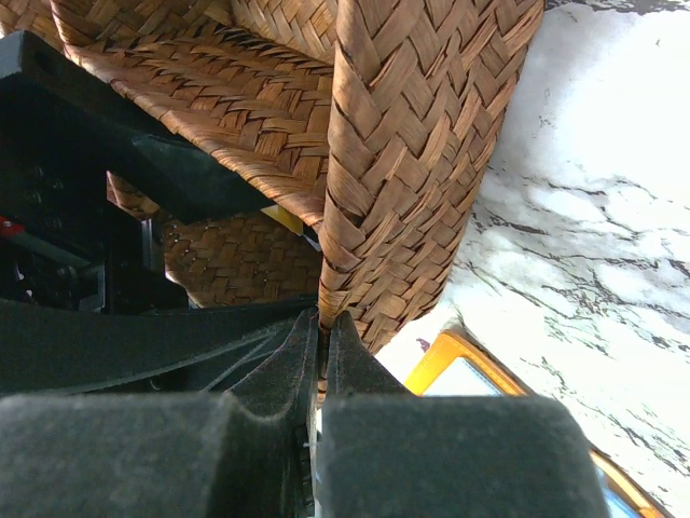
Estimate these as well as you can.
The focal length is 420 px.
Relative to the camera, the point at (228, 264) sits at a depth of 21.1 cm.
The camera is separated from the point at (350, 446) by 3.1 cm.
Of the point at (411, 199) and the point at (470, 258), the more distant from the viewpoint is the point at (470, 258).
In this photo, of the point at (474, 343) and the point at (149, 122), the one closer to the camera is the point at (149, 122).
